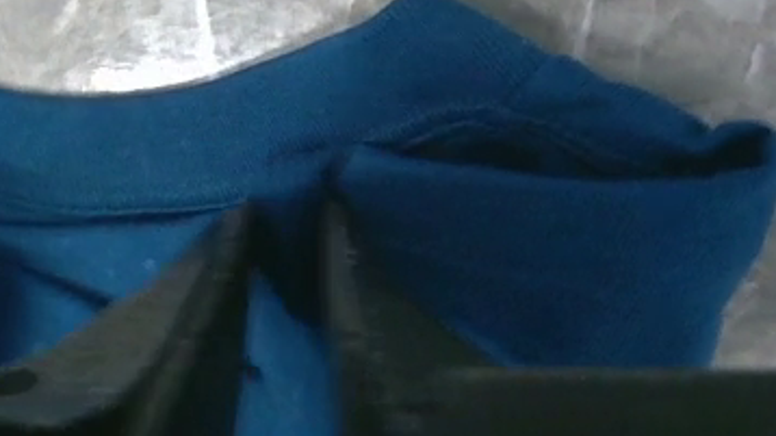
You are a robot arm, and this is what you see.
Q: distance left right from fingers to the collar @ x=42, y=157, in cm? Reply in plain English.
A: Lining my fingers up with the collar @ x=42, y=157 takes a sideways move of 5.0 cm to the left.
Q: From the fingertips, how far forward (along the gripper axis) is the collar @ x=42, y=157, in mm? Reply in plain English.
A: The forward distance from the fingertips along the tool axis to the collar @ x=42, y=157 is 22 mm.
